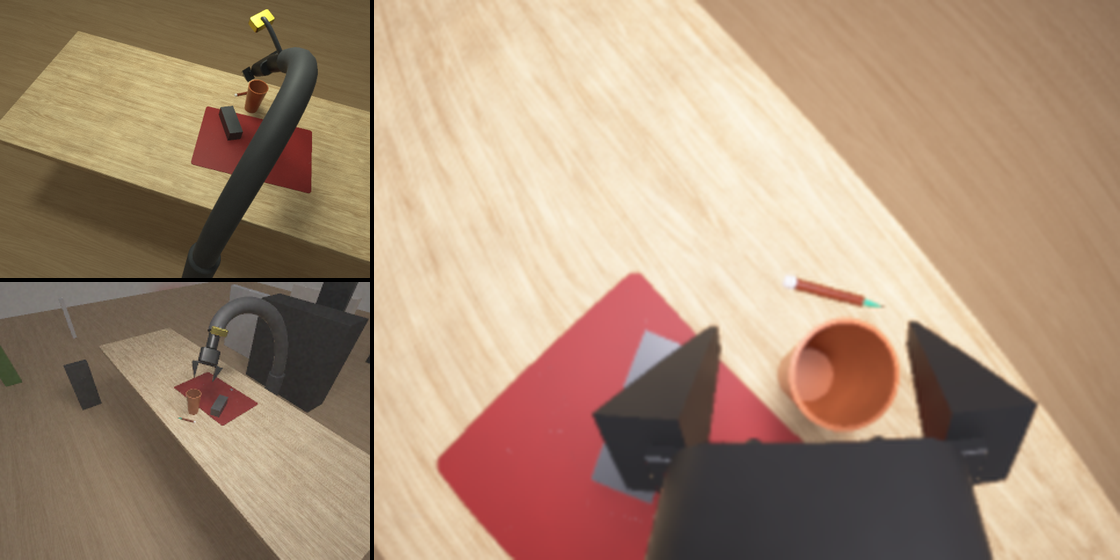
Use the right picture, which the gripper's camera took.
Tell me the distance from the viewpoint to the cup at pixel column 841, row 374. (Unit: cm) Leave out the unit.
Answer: 36.9
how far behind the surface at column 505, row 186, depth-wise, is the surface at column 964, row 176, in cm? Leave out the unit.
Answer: 78.0
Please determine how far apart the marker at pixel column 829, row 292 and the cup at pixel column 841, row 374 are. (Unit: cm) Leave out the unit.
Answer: 7.2
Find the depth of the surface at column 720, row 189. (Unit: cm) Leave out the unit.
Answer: 41.7
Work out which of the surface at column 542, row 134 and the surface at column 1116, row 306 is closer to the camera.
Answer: surface at column 542, row 134
